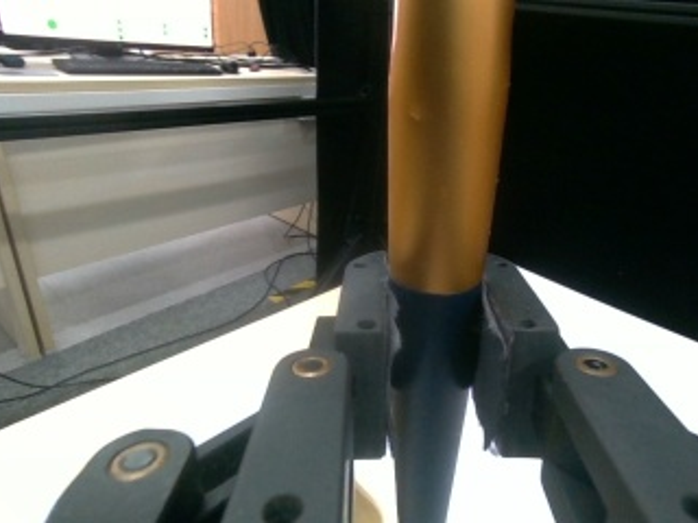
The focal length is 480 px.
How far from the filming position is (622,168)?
34.57 inches

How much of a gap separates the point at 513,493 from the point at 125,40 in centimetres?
158.0

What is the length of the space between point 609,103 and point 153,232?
1.245m

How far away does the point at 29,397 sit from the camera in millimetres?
1249

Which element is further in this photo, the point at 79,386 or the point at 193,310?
the point at 193,310

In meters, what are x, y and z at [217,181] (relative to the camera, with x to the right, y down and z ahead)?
(-0.419, -0.255, 1.546)

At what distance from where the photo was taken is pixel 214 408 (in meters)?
0.364

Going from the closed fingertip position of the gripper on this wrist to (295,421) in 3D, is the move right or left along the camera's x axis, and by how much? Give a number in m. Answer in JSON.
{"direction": "left", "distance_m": 0.024}

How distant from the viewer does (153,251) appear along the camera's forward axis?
1728mm

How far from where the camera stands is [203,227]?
5.180 ft

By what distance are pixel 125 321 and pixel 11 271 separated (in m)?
0.389

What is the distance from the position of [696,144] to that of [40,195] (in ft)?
4.664

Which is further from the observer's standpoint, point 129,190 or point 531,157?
point 129,190

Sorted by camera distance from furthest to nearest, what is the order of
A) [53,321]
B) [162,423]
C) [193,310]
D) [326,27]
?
[193,310] > [53,321] > [326,27] > [162,423]

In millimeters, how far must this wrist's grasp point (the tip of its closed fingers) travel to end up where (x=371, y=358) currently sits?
42

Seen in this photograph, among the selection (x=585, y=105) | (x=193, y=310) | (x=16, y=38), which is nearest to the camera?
(x=585, y=105)

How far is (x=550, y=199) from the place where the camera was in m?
1.013

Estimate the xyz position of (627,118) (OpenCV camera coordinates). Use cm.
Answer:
(52.0, -26.8, 84.6)

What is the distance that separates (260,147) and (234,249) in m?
0.476

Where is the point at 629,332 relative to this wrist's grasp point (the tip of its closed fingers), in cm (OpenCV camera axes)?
(28.1, 6.8, 37.0)

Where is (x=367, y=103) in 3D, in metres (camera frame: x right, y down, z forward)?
(0.053, -0.439, 1.313)

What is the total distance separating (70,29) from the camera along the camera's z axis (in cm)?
134.0

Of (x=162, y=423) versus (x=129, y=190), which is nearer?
(x=162, y=423)

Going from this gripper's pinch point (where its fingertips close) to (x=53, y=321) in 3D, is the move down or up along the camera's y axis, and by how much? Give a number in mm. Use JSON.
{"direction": "down", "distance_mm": 166}

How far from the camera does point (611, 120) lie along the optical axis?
0.867 m

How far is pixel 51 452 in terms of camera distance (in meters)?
0.334

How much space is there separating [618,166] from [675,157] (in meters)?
0.099
